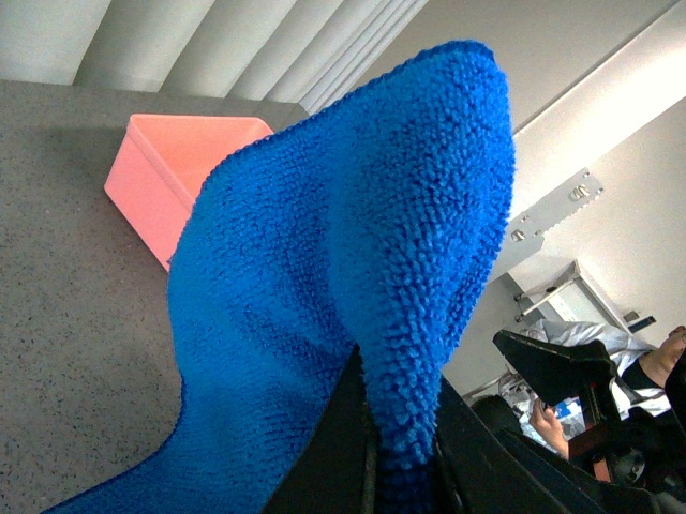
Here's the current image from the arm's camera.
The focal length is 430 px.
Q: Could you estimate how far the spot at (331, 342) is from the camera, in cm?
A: 10.7cm.
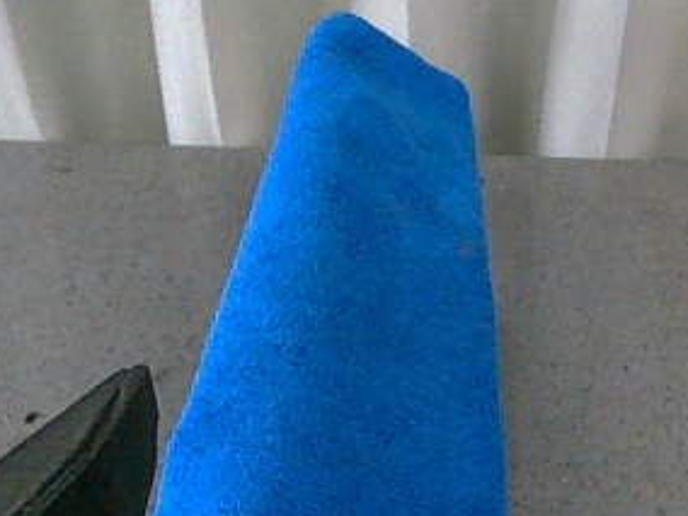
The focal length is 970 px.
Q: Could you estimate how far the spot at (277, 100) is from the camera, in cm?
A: 71.7cm.
